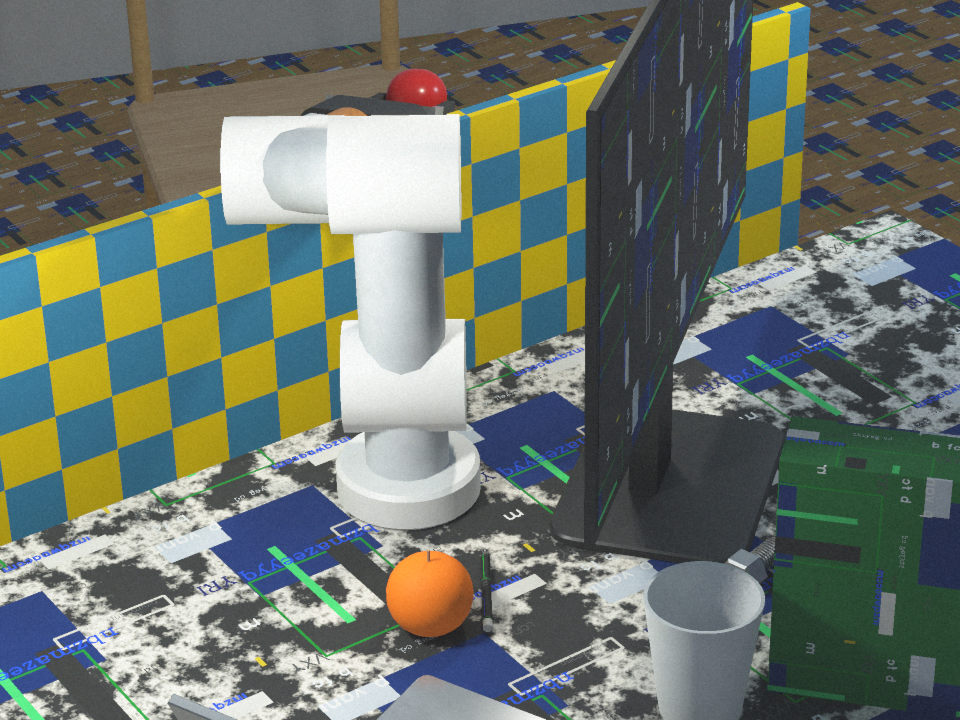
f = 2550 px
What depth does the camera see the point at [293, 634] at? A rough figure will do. approximately 2.0 m
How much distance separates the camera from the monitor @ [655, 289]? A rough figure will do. approximately 2.0 m
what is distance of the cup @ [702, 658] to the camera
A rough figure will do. approximately 1.9 m
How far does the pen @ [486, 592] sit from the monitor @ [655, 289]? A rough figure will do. approximately 0.3 m
